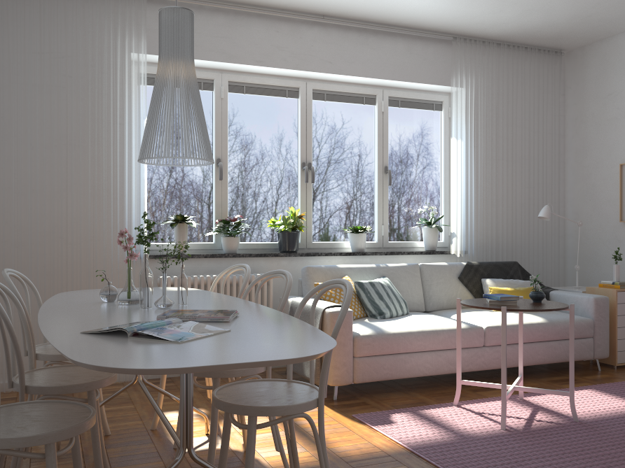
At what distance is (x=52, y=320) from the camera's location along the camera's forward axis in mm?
2292

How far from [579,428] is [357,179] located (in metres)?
2.88

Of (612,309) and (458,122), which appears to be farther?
(458,122)

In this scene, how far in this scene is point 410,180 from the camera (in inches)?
231

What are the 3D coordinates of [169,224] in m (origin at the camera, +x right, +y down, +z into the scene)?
(-1.15, -0.07, 4.97)

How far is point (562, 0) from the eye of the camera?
191 inches

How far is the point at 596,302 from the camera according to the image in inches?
194

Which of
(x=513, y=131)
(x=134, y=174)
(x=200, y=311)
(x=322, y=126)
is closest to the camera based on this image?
(x=200, y=311)

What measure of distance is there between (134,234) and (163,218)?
438 mm

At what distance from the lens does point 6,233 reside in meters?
4.19

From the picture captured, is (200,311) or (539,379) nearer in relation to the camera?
(200,311)

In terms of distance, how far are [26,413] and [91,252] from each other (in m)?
2.55

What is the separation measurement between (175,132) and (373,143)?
362cm

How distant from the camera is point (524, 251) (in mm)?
5967

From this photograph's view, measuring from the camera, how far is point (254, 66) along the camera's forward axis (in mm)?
4994

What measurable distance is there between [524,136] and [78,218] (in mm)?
4084

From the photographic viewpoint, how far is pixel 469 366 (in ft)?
14.5

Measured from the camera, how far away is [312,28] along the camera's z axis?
17.0 feet

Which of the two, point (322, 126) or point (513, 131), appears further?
point (513, 131)

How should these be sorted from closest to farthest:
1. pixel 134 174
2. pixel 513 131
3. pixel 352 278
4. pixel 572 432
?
pixel 572 432 < pixel 134 174 < pixel 352 278 < pixel 513 131

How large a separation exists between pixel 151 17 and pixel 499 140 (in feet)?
10.8

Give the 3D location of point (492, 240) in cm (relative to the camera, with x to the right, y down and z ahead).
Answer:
(167, 6, 582)

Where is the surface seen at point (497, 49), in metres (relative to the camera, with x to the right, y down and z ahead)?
(1.73, -1.73, 5.85)
